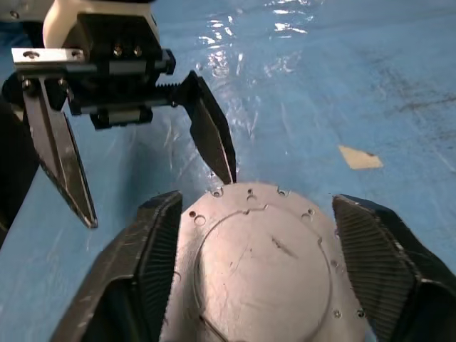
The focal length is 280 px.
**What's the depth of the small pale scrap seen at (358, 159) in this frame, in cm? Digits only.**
21.8

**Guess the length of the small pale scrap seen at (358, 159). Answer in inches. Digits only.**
1.1

